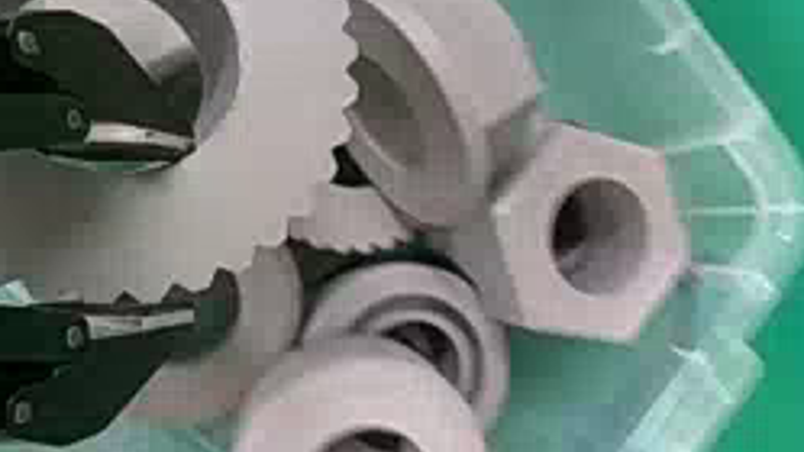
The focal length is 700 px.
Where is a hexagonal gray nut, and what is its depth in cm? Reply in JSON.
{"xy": [573, 250], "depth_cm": 35.5}
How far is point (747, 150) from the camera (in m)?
0.290
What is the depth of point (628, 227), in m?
0.322
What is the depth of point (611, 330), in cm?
29.9
